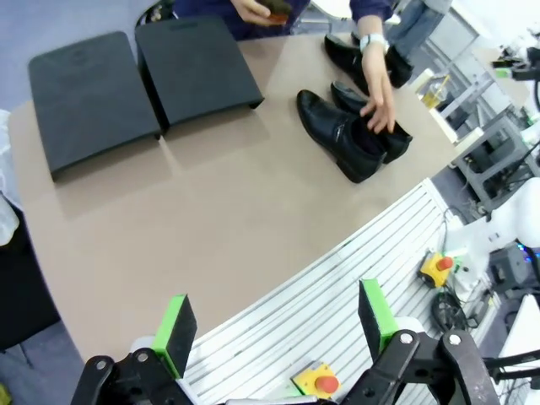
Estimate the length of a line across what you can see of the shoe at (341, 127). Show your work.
Real span: about 10.8 cm
Edges: (322, 146), (356, 114)
Apparent span = sqrt((356 - 322)^2 + (146 - 114)^2) = 47 px
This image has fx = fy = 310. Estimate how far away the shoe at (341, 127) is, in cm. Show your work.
Distance from the camera = focal length * real span / apparent span = 310 * 10.8 / 47 = 71.2 cm
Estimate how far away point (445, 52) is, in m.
3.10
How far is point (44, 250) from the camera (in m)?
0.41
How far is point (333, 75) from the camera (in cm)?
84.7
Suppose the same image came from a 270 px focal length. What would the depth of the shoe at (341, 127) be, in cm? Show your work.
Distance from the camera = focal length * real span / apparent span = 270 * 10.8 / 47 = 62.0 cm
